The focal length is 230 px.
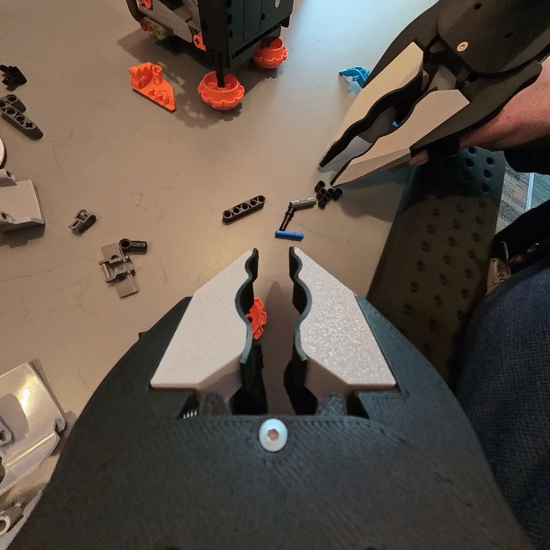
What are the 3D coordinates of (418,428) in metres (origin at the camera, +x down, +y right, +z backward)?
(0.036, 0.033, -0.054)

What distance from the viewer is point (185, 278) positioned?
168 mm

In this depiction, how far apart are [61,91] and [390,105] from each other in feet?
0.87

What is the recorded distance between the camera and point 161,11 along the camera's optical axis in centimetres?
18.8

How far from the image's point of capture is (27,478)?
0.398 feet

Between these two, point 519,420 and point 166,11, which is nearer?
point 519,420

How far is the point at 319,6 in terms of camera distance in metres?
0.30

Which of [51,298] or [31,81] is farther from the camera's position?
[31,81]

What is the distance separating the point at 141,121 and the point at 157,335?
0.663 feet

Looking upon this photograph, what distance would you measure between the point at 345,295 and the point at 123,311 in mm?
143

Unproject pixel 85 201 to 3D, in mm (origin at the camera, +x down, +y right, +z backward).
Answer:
(-53, -136, -166)

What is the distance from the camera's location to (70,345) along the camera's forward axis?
0.463ft

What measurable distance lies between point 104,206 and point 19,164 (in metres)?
0.06

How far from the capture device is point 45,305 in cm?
14.4

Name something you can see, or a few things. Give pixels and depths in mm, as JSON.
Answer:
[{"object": "black block model", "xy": [238, 27], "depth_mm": 174}, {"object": "orange toothed wheel", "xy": [257, 318], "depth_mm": 160}, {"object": "blue pin", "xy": [289, 235], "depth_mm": 192}, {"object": "grey table", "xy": [163, 166], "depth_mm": 187}, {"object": "orange panel", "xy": [153, 86], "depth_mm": 203}]

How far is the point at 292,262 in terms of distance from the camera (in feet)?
0.41

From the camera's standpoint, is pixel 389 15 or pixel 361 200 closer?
pixel 361 200

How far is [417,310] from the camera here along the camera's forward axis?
0.18 meters
